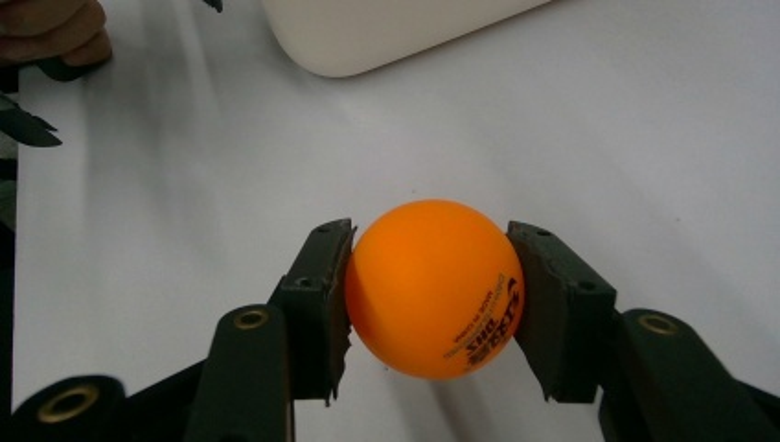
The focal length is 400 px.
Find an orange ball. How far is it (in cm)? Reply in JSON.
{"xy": [435, 293], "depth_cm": 6.3}
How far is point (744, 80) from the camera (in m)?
0.181
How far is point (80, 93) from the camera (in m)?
0.224
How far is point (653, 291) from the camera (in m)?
0.142
